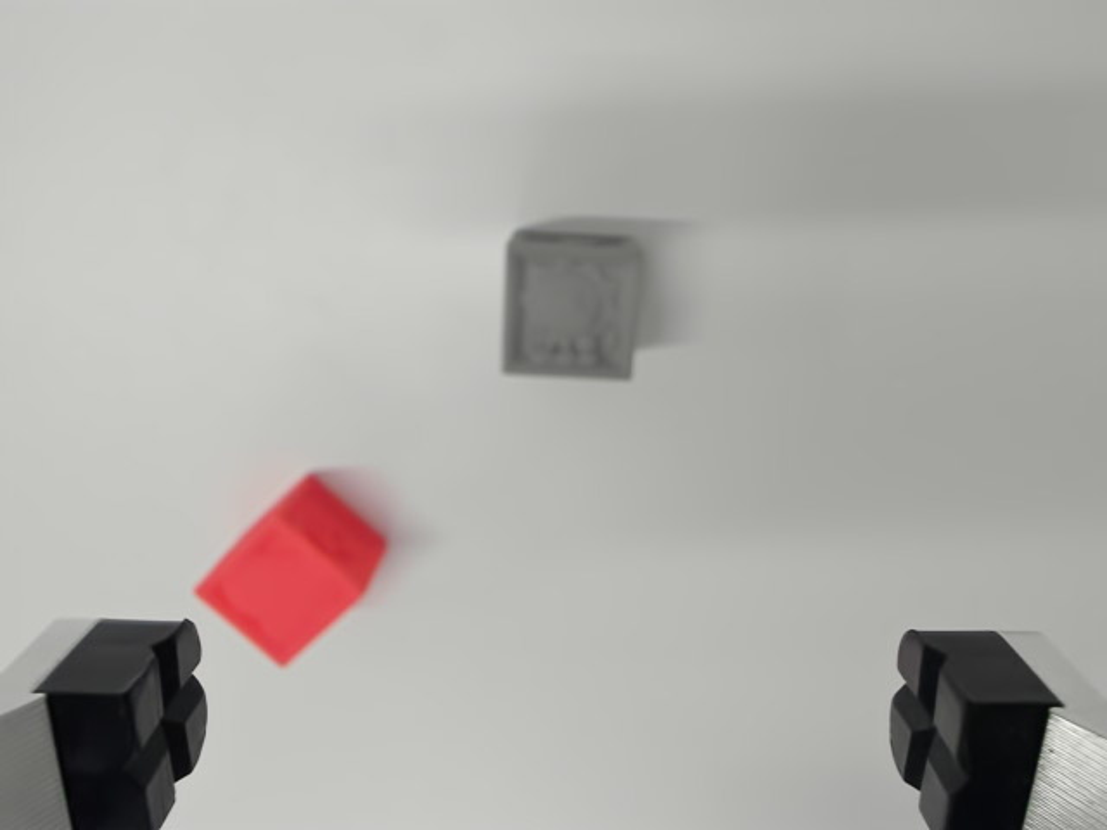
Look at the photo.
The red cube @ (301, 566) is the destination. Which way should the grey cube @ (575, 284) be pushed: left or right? left
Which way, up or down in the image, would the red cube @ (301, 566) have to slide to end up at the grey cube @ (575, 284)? up
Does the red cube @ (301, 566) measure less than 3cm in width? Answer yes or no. No.
